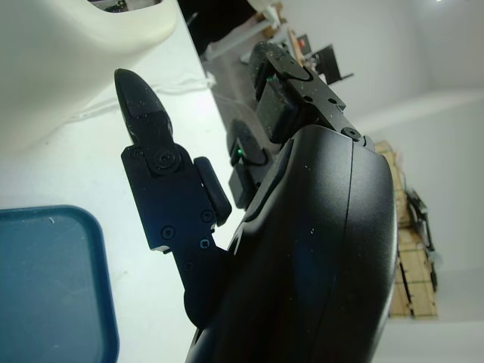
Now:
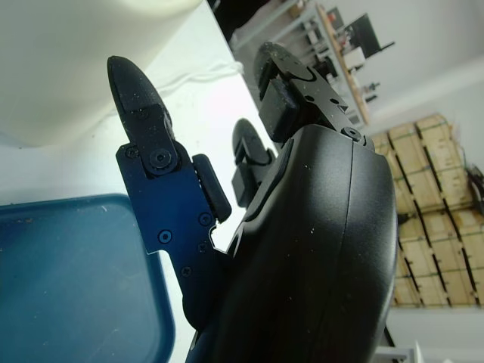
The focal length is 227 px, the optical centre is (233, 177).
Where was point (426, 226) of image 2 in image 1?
hidden
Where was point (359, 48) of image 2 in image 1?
[323, 75]
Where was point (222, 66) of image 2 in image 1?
[192, 81]
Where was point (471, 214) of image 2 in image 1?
[408, 232]
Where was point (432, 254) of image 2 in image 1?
hidden
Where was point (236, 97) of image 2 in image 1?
[203, 112]
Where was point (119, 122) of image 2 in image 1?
[77, 130]
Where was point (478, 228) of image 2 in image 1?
[414, 245]
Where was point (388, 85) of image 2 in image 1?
[348, 109]
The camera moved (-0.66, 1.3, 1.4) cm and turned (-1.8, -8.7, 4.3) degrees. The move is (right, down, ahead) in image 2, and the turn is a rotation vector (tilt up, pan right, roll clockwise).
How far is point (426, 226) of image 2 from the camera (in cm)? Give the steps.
Match in image 1: hidden, so can't triangulate
Depth by eye: about 212.0 cm
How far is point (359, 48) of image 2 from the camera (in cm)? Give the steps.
Match in image 1: (323, 75)
Lens distortion: small
With the camera's turn undone = (323, 75) rotated by (1.8, 8.7, -4.3) degrees = (358, 50)
Disparity in y = 50 - 48 = 2 px, too small to triangulate
Depth by eye: about 219.1 cm
